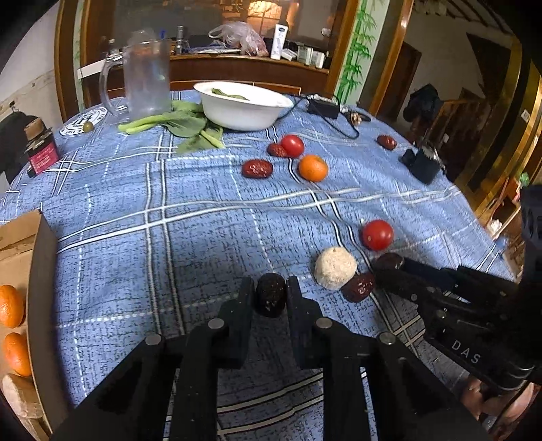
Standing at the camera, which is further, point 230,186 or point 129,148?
point 129,148

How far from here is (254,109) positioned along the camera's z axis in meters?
0.237

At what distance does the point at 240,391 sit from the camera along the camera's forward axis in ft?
0.299

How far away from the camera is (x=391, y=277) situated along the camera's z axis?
0.447 feet

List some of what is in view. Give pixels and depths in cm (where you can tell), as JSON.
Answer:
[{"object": "clear plastic jug", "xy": [146, 78]}, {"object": "dark round fruit", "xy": [270, 294], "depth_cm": 11.2}, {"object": "white bowl", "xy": [242, 108], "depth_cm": 23.3}]

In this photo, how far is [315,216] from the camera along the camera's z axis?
7.42 inches

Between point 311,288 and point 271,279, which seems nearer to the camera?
point 271,279

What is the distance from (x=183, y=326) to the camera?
4.36 inches

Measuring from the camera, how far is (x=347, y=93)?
2.837 ft

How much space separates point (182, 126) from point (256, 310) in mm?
268

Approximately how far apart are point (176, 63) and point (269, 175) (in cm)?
78.1

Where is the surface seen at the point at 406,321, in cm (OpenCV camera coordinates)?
(11.4, 7.8, 13.4)

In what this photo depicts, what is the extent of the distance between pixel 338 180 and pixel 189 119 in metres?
0.220

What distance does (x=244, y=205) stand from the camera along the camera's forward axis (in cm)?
18.4

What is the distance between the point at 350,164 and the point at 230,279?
229mm

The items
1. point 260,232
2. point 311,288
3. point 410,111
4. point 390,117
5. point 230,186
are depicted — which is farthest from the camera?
point 390,117

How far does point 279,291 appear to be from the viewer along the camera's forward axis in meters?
0.113

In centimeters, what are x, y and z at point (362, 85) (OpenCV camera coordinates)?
(48.3, -74.3, 82.1)
